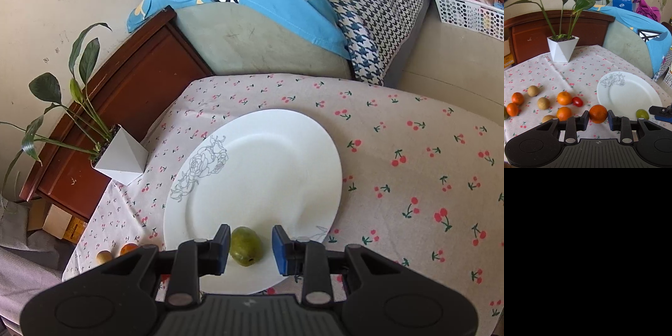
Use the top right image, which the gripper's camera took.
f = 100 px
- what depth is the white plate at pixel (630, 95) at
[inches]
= 10.4
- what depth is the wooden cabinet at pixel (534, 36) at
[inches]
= 9.4
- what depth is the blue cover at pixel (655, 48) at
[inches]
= 12.9
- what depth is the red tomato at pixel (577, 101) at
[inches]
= 7.9
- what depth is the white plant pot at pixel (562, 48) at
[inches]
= 10.4
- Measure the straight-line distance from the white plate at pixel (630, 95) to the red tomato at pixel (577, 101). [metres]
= 0.147
